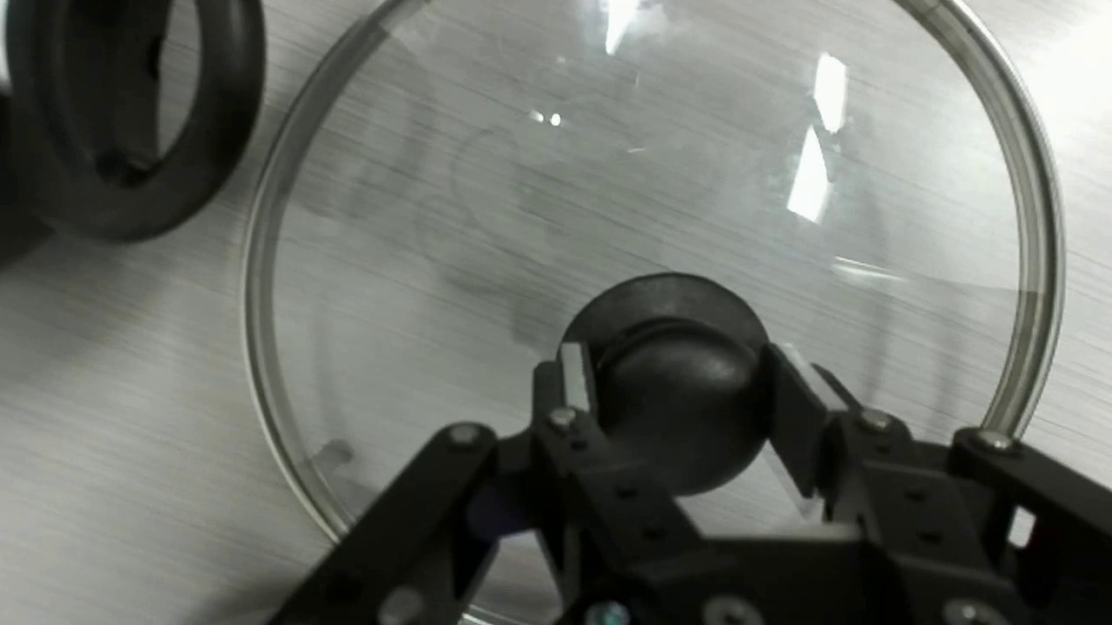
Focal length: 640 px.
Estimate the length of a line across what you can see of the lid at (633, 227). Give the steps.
Physical size ~ 24.3 cm
Opposite edges: (245, 286), (1051, 165)
Size in the image = sqrt((1051 - 245)**2 + (286 - 165)**2) = 815 px
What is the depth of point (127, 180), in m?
0.131
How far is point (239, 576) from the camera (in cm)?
26.9
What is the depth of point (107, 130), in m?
0.137
